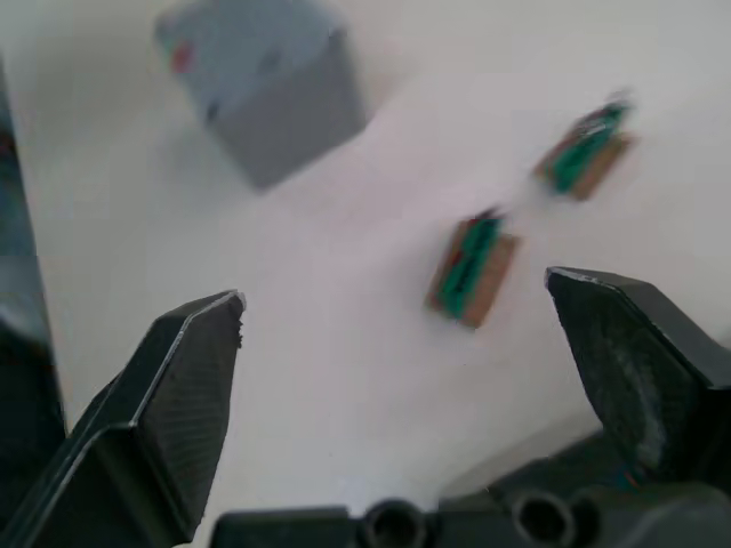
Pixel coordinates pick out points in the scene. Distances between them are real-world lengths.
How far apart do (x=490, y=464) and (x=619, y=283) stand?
4.17 inches

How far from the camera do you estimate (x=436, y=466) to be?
164mm

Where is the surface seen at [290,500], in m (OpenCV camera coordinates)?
(-0.028, 0.086, 0.167)

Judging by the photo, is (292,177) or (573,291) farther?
(292,177)

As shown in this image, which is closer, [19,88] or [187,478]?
[187,478]

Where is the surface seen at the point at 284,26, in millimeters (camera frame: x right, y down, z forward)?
(-34, -102, 185)

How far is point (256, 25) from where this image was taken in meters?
0.189

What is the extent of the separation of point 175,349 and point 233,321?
0.027 metres

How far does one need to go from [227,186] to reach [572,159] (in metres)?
0.167

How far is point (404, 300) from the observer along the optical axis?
0.615ft

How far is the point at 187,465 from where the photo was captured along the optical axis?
0.069m

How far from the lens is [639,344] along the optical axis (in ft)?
0.228

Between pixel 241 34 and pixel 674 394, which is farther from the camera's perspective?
pixel 241 34

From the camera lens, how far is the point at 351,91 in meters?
0.213

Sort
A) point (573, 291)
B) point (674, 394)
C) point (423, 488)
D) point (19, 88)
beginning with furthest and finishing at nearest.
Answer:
point (19, 88) → point (423, 488) → point (573, 291) → point (674, 394)

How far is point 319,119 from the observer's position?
8.47 inches

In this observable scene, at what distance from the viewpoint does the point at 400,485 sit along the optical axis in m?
0.164

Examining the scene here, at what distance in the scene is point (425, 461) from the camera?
0.165 metres

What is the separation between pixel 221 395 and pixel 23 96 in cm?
31.7

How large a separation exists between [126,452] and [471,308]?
5.54 inches

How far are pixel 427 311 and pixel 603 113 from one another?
12.6 cm

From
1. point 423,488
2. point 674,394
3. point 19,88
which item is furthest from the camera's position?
point 19,88

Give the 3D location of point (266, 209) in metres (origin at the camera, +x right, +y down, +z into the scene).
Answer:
(-0.049, -0.031, 0.222)
